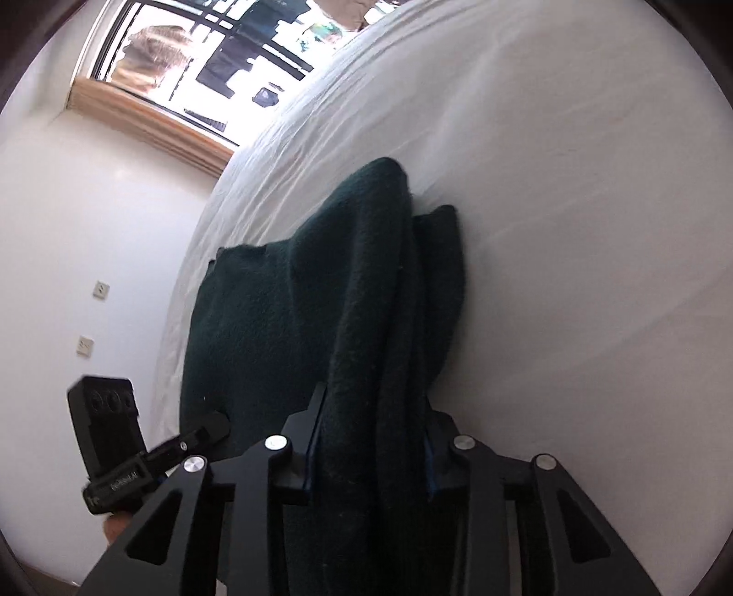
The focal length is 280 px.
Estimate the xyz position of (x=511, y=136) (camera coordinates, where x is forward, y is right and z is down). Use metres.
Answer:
(0.113, 0.077, -0.098)

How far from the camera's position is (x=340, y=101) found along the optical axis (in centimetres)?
31.0

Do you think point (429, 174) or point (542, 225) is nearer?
point (542, 225)

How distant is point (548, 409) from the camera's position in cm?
7.4

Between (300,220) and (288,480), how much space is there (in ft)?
0.71

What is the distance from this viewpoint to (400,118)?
190 millimetres

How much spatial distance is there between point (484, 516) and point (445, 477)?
0.061 feet

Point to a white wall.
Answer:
[92, 220]

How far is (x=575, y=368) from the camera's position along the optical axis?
72 millimetres

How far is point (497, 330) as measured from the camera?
9.5 cm

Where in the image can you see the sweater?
(275, 311)

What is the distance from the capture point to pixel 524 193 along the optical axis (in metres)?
0.10

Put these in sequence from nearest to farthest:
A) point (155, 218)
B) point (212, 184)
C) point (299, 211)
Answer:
1. point (299, 211)
2. point (155, 218)
3. point (212, 184)

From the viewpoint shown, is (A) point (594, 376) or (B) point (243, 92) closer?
(A) point (594, 376)

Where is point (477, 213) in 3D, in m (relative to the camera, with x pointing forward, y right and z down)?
(0.115, 0.050, -0.047)

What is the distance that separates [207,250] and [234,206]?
4.69 inches

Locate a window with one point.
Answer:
[206,55]

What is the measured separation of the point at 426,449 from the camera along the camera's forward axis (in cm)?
7.7

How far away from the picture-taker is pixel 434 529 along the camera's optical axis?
2.86 inches

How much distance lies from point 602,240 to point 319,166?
10.30 inches
